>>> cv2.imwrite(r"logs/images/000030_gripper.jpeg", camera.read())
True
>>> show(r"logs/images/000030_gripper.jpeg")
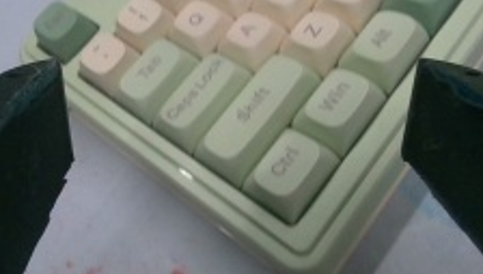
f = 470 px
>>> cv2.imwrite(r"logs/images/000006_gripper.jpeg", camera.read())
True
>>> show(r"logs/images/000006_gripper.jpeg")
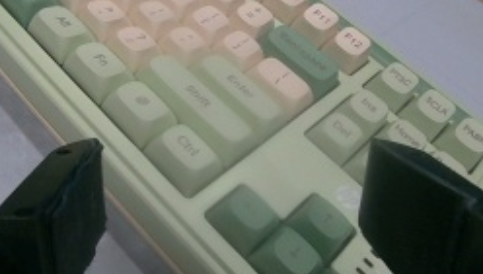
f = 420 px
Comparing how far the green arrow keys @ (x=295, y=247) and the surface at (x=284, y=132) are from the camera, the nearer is the green arrow keys @ (x=295, y=247).
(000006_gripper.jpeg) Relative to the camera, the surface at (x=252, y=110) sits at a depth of 16.0 cm.
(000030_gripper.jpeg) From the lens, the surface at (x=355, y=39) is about 14.5 cm away.
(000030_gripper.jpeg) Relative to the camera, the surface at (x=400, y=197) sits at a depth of 14.4 cm.
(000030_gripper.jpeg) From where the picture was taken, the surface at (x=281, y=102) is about 13.5 cm away.
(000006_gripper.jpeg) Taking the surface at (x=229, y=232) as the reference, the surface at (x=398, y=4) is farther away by 20.5 cm.
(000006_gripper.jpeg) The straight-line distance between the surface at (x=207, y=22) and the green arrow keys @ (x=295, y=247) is 10.4 cm.
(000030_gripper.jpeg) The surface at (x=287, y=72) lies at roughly 13.9 cm from the camera.
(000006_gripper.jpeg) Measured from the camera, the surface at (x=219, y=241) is 13.0 cm away.
